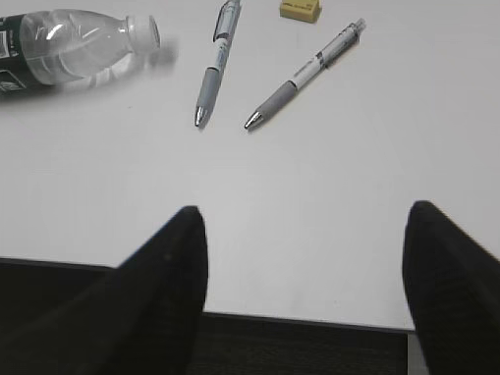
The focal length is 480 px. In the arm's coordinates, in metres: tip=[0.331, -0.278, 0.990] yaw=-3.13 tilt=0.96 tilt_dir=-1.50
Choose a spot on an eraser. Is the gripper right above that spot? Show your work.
Eraser: pixel (300, 7)
Spot straight below the gripper: (330, 349)
Offset right in the image ≈ -0.016 m
Offset up in the image ≈ 0.282 m
Image right, in the arm's axes = (cos(yaw), sin(yaw)) = (cos(-3.13), sin(-3.13)) = (-1.000, -0.012)
Image up, in the arm's axes = (-sin(yaw), cos(yaw)) = (0.012, -1.000)
Move = offset right × image right + offset up × image up = -0.016 × (-1.000, -0.012) + 0.282 × (0.012, -1.000) = (0.019, -0.282) m
New position = tip + move = (0.331, -0.278) + (0.019, -0.282) = (0.350, -0.560) m
Distance to move = √(0.019² + (-0.282)²) = 0.283 m
Lined up (within 0.02 m)? 0.283 ≥ 0.02, so no
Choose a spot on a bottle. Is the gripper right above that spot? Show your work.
Bottle: pixel (57, 46)
Spot straight below the gripper: (330, 349)
Offset right in the image ≈ -0.201 m
Offset up in the image ≈ 0.217 m
Image right, in the arm's axes = (cos(yaw), sin(yaw)) = (cos(-3.13), sin(-3.13)) = (-1.000, -0.012)
Image up, in the arm's axes = (-sin(yaw), cos(yaw)) = (0.012, -1.000)
Move = offset right × image right + offset up × image up = -0.201 × (-1.000, -0.012) + 0.217 × (0.012, -1.000) = (0.204, -0.215) m
New position = tip + move = (0.331, -0.278) + (0.204, -0.215) = (0.535, -0.493) m
Distance to move = √(0.204² + (-0.215)²) = 0.296 m
Lined up (within 0.02 m)? 0.296 ≥ 0.02, so no
